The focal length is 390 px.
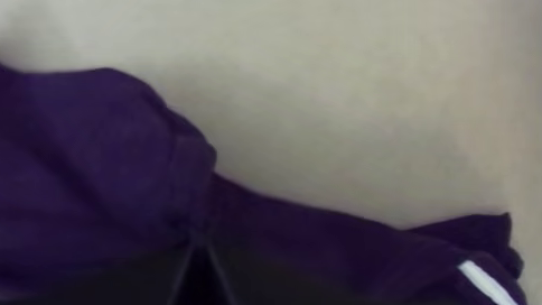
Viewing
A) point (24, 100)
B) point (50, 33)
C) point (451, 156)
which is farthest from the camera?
point (451, 156)

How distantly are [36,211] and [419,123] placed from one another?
220 mm

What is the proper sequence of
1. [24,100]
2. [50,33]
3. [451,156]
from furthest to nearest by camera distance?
[451,156] → [50,33] → [24,100]

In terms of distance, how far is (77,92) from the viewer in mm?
169

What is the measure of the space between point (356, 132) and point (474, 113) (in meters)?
0.090

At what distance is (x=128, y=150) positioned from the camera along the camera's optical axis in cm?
17.0

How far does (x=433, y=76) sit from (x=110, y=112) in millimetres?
190

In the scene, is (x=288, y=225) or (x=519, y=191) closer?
(x=288, y=225)

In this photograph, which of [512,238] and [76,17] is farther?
[512,238]

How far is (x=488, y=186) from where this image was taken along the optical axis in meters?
0.226

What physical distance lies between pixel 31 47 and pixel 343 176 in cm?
19.1

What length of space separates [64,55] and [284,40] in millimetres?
124

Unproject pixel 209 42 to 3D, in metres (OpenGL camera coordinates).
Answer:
(-0.032, 0.060, -0.202)

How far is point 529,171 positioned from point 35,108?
31.8 cm

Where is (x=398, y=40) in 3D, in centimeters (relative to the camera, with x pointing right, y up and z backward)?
(8.0, 6.7, -22.3)

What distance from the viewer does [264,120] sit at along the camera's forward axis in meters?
0.203

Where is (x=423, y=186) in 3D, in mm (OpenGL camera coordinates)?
(92, -20, -217)

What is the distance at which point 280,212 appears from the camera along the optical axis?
7.56 inches

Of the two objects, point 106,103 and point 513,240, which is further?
point 513,240

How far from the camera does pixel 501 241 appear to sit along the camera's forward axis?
0.675ft

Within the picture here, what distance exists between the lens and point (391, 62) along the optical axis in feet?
0.722

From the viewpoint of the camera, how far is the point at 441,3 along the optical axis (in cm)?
23.3

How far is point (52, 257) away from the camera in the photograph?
171mm
